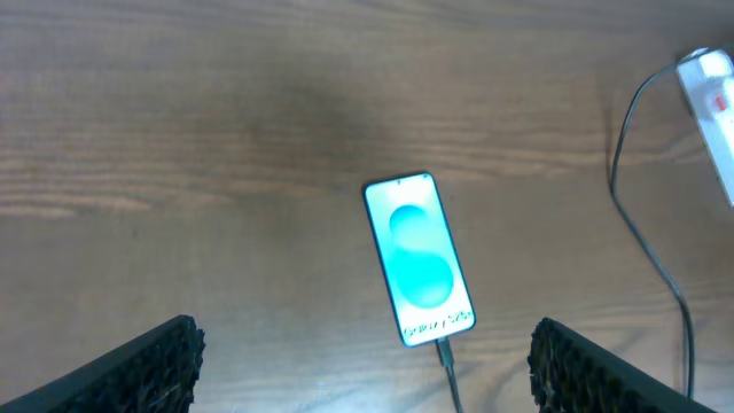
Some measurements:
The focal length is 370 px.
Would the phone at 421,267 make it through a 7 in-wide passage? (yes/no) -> yes
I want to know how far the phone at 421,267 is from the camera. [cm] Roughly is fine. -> 36 cm or so.
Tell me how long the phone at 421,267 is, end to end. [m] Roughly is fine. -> I'd put the phone at 421,267 at 0.16 m.
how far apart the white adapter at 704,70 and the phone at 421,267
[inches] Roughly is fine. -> approx 18 in
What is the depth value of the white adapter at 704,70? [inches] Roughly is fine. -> Approximately 18 in.
